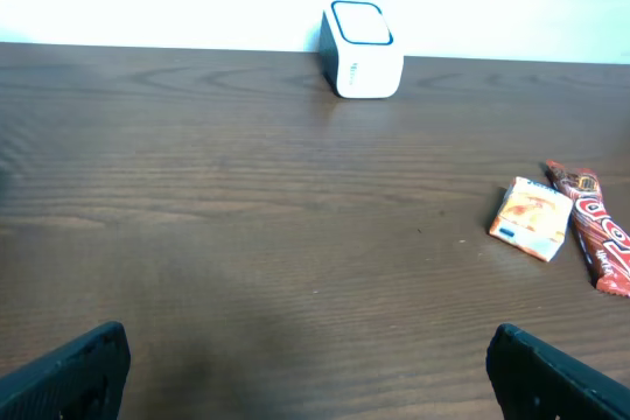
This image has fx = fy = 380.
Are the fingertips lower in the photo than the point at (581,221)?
Yes.
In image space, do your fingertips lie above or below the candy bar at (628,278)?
Below.
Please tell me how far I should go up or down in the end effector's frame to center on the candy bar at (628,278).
Down 11.0 cm.
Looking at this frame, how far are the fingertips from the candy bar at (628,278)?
33.5 cm.
